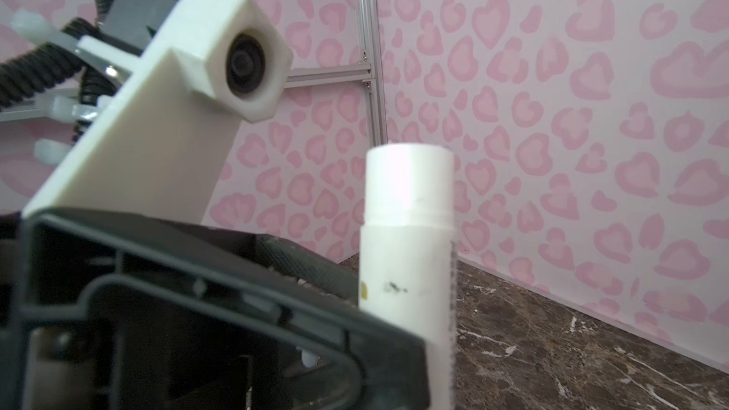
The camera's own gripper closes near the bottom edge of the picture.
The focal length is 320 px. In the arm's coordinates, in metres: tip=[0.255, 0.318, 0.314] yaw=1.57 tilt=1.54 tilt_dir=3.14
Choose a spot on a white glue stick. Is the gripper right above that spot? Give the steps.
White glue stick: pixel (407, 248)
Spot straight below the gripper: (396, 404)
Error right in the image: about 0.007 m
Error up in the image: about 0.000 m
Image right, in the arm's axes = (cos(yaw), sin(yaw)) = (cos(1.57), sin(1.57)) = (0.001, 1.000)
Image up, in the arm's axes = (-sin(yaw), cos(yaw)) = (-1.000, 0.001)
Move = error right * image right + error up * image up = 0.007 * (0.001, 1.000) + 0.000 * (-1.000, 0.001) = (0.000, 0.007) m
Target = tip + move = (0.255, 0.318) + (0.000, 0.007) = (0.255, 0.325) m
Length of the move = sqrt(0.000^2 + 0.007^2) = 0.007 m
Lined up (within 0.02 m)? 0.007 < 0.02, so yes
